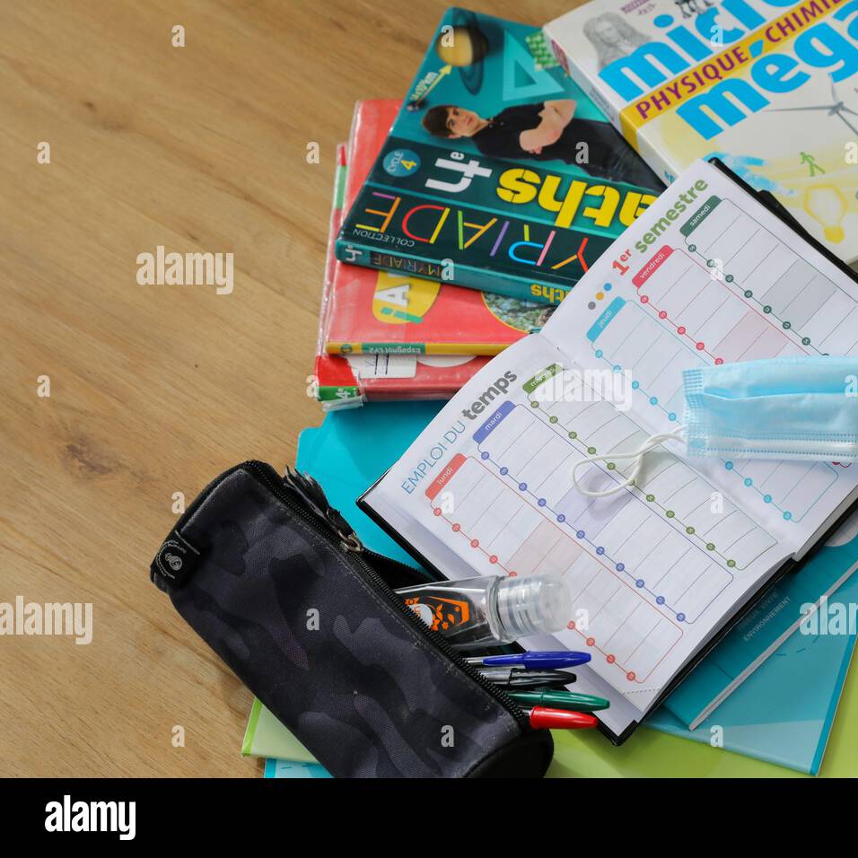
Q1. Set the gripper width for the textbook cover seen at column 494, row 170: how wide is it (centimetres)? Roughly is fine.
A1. about 18 centimetres

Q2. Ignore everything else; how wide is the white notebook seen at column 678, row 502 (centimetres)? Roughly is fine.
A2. about 27 centimetres

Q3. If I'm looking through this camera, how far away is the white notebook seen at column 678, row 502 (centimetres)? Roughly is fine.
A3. about 95 centimetres

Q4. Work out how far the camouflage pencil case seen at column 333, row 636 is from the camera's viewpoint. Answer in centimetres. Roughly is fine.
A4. about 90 centimetres

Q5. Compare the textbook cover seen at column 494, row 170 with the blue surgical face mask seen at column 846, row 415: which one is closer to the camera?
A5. the blue surgical face mask

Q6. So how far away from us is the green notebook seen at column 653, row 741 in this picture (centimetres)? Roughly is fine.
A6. about 93 centimetres

